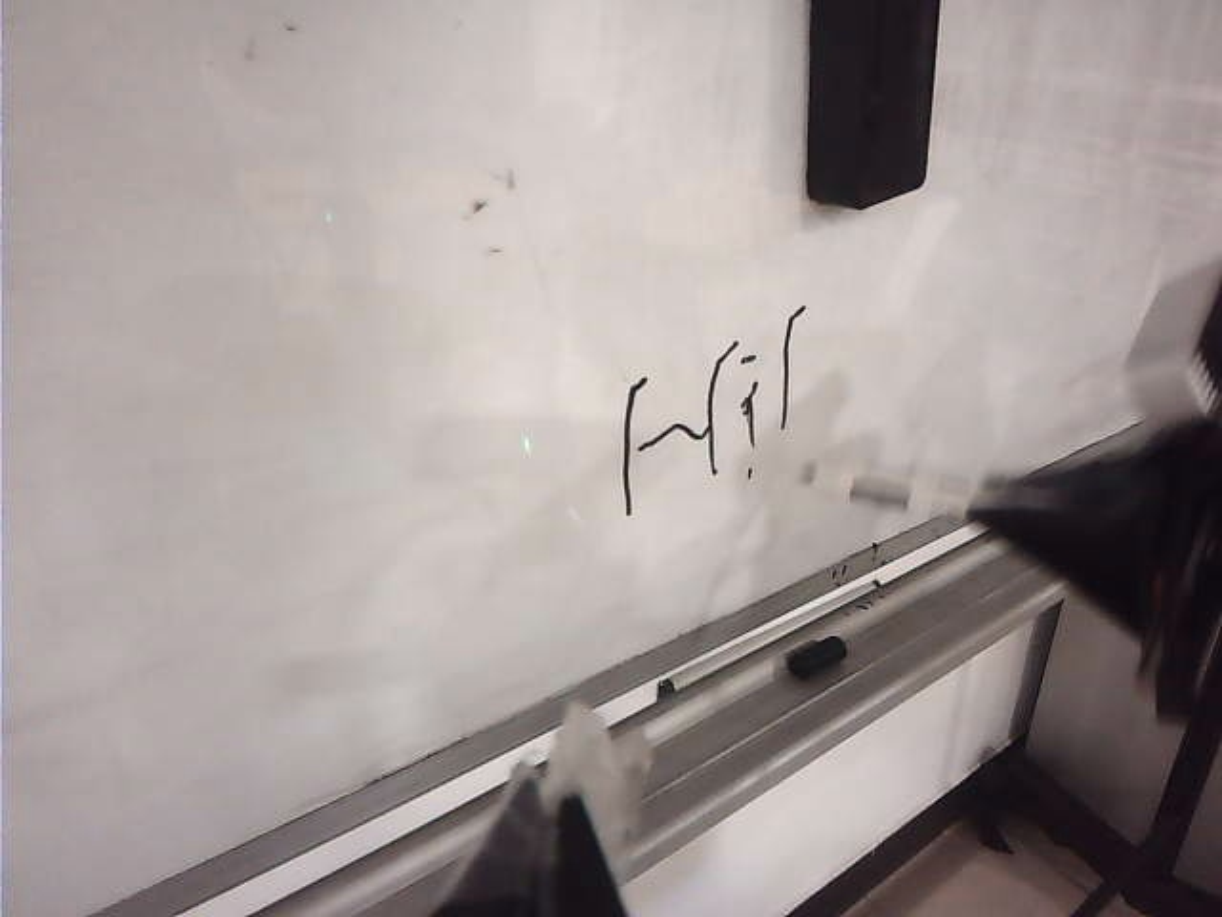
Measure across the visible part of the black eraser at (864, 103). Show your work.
Real span: about 5.3 cm
Endpoints: (806, 103), (930, 105)
Apparent span = sqrt((930 - 806)^2 + (105 - 103)^2) = 124 px
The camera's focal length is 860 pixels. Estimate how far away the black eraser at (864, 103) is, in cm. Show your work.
Depth = focal length * real span / apparent span = 860 * 5.3 / 124 = 36.8 cm
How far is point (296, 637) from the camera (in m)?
0.309
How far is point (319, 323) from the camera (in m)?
0.271
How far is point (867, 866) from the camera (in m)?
1.451
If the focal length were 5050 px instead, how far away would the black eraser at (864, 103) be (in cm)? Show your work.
Depth = focal length * real span / apparent span = 5050 * 5.3 / 124 = 215.8 cm
